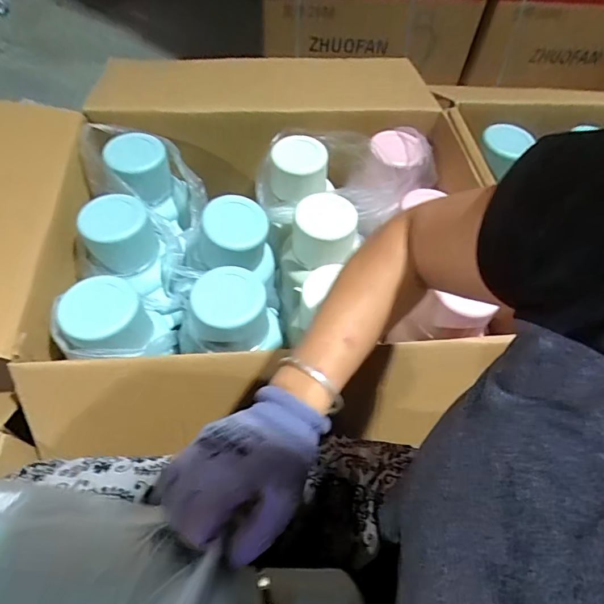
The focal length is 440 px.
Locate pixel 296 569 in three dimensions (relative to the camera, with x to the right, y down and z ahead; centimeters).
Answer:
(-0.5, 21.9, 36.1)

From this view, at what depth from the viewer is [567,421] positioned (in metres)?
0.196

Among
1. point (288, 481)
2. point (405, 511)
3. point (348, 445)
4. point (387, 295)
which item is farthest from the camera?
point (348, 445)

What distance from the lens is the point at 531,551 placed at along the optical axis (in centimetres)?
20.1

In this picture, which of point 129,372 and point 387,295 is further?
point 129,372

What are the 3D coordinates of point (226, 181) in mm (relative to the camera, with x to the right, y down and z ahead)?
(-164, -263, 960)

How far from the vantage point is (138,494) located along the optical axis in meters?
0.389

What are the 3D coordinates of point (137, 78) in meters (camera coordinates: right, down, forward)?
(-0.452, -0.613, 1.207)

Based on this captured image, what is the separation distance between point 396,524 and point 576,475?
22.6 centimetres

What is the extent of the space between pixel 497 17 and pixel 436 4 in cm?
25.0

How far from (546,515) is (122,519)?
27.4 cm

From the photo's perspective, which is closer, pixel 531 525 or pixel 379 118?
pixel 531 525

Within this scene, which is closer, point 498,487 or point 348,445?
point 498,487

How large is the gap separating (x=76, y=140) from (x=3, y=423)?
0.460m

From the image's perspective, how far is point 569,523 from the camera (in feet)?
0.635

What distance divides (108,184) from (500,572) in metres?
0.758

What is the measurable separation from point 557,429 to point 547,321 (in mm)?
57

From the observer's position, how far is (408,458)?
0.479 meters

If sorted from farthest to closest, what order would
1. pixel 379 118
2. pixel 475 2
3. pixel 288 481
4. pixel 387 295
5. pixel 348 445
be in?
pixel 475 2 → pixel 379 118 → pixel 348 445 → pixel 387 295 → pixel 288 481

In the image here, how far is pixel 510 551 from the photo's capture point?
0.203 m

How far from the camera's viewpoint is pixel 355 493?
427 mm

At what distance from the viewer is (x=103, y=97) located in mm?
1334

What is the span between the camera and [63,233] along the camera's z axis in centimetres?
68.9
